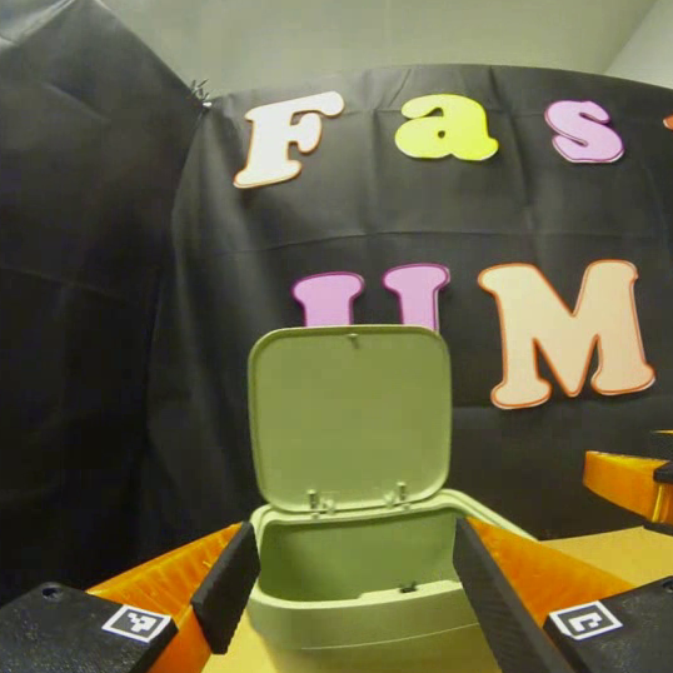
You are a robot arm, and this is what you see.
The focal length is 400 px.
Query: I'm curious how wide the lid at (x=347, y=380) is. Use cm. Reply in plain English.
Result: The real-world width of the lid at (x=347, y=380) is close to 19.3 cm.
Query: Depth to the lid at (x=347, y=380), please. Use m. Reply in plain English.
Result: The range from the camera to the lid at (x=347, y=380) is 0.366 m.
